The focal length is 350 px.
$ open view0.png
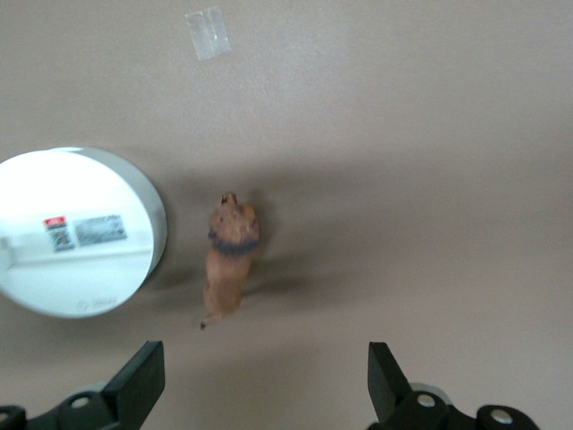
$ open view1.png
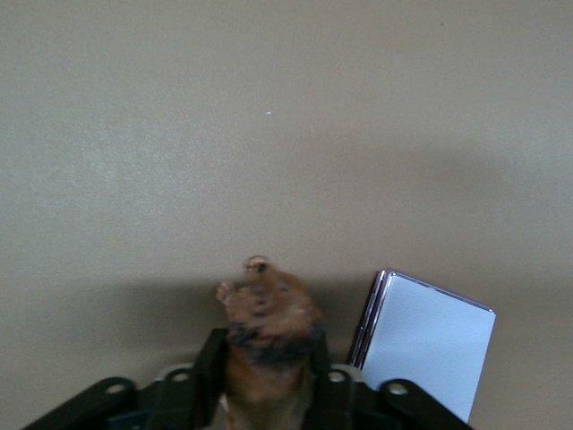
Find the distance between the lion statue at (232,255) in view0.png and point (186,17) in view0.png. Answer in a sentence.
The 3D distance between the lion statue at (232,255) in view0.png and point (186,17) in view0.png comes to 16.5 cm.
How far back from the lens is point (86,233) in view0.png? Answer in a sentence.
Point (86,233) in view0.png has a depth from the camera of 24.0 cm.
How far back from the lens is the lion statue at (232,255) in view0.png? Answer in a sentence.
The depth at the lion statue at (232,255) in view0.png is 21.1 cm.
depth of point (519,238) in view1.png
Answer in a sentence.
Seen from the camera, point (519,238) in view1.png lies at a depth of 21.6 cm.
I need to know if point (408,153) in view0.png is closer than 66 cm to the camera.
yes
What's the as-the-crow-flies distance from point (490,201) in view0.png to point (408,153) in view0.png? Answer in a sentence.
Taking depth into account, point (490,201) in view0.png and point (408,153) in view0.png are 8.4 cm apart.
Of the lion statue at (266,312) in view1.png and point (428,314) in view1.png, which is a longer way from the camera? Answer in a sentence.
Comparing point (428,314) in view1.png and the lion statue at (266,312) in view1.png, the more distant object is point (428,314) in view1.png.
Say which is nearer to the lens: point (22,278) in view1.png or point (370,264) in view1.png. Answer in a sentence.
Comparing point (22,278) in view1.png and point (370,264) in view1.png, the smaller distance from the camera belongs to point (22,278) in view1.png.
